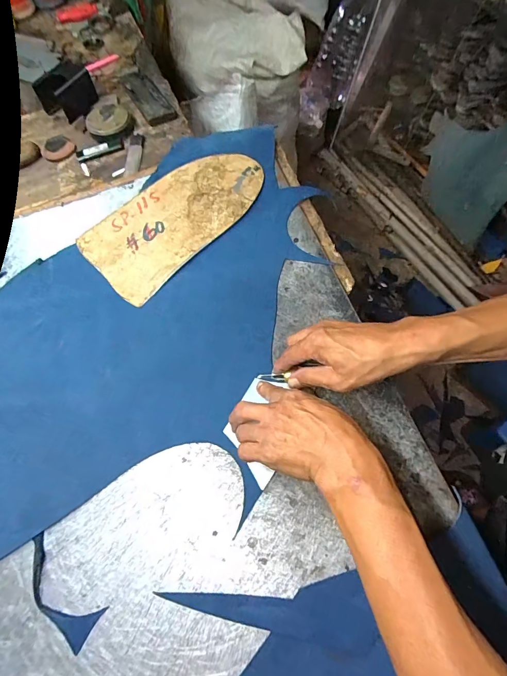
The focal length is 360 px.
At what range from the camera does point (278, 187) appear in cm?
53.9

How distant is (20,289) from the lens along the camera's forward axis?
0.51 metres

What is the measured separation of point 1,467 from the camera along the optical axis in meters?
0.40

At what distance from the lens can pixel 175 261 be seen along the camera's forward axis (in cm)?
50.0

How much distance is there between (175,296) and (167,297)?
11 mm

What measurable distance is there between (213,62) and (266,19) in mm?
180

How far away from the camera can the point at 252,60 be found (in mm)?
990

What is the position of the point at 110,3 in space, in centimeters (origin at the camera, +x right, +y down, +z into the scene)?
(-32.7, -76.3, 82.5)

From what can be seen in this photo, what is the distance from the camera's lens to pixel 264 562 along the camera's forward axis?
0.36 metres

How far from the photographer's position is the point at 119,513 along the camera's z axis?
0.39 metres

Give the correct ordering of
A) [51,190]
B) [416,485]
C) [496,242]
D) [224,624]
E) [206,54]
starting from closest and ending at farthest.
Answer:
[224,624], [416,485], [51,190], [206,54], [496,242]

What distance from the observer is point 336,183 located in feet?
5.76

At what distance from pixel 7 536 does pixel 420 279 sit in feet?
5.24

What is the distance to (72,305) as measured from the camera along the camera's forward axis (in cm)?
48.7

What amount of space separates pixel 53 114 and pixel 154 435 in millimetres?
632

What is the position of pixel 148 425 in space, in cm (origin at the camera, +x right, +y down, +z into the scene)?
(-12.2, 10.2, 42.1)

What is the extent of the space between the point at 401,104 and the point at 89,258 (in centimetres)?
166.6

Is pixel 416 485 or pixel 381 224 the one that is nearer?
pixel 416 485

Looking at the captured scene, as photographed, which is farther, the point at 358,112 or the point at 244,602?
the point at 358,112

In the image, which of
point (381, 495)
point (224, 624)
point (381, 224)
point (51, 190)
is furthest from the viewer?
point (381, 224)

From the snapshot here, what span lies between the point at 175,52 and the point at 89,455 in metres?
1.22

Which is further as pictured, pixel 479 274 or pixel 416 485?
pixel 479 274

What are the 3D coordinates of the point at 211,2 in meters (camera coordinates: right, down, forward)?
(-0.128, -1.025, 1.102)
